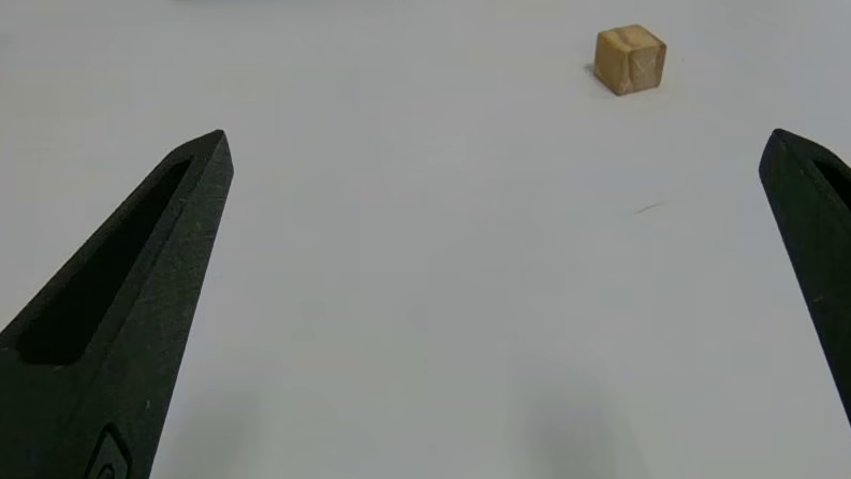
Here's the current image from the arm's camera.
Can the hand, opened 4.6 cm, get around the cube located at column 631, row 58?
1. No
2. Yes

2.

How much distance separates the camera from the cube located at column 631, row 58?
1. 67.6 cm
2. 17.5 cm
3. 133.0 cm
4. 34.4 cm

4.

